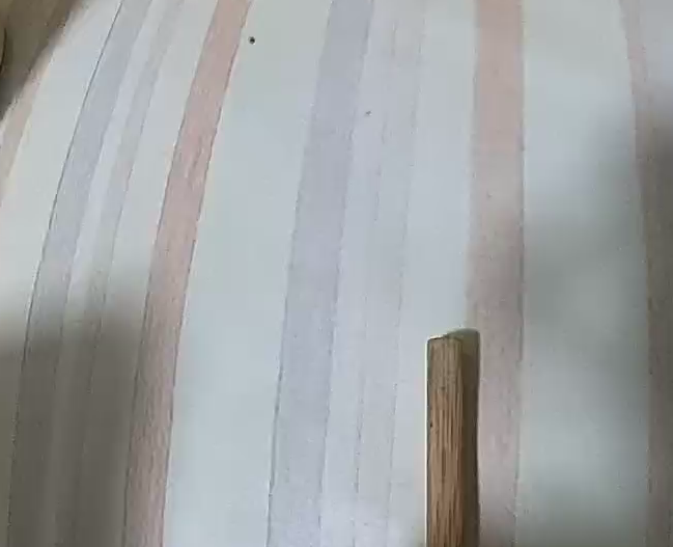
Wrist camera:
Measured in 3D, the distance from the spot at pixel x=309, y=216 to the spot at pixel x=506, y=201 is 5.0 cm.
Measured in 3D, the distance from the spot at pixel x=489, y=402 to the spot at pixel x=291, y=402 is 4.7 cm.
Measured in 3D, the distance from the spot at pixel x=64, y=332 to the spot at pixel x=427, y=456 is 11.7 cm.
The range from the camera to the spot at pixel x=162, y=271 is 17.7 cm.
The camera is separated from the spot at pixel x=506, y=201 by 15.2 cm.
For the spot at pixel x=291, y=402 versus the spot at pixel x=64, y=332, closer to the camera is the spot at pixel x=291, y=402.
The estimated depth of the spot at pixel x=309, y=216 from the camera is 16.7 cm.
